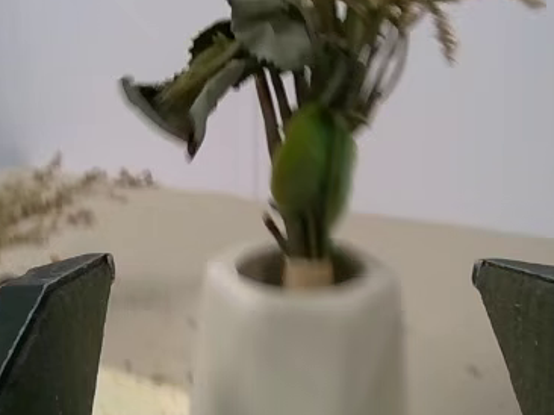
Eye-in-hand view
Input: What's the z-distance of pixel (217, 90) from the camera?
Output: 11.5 centimetres
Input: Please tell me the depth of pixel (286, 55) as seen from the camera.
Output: 12.0 centimetres
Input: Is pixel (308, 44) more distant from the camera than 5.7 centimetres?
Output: yes
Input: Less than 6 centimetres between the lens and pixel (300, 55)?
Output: no
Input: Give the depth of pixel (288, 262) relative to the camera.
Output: 14.1 centimetres
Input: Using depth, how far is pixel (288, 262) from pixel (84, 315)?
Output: 6.2 centimetres
